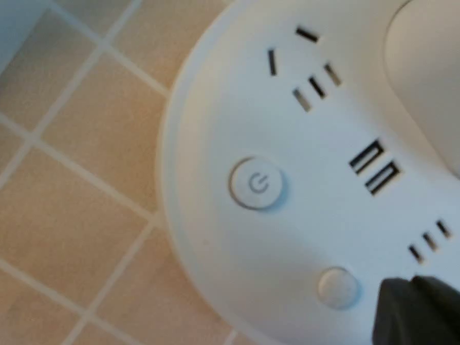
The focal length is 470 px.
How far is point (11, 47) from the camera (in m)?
0.15
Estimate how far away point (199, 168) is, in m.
0.13
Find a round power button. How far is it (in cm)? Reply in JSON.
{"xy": [256, 180], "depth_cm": 13.5}
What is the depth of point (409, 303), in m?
0.10
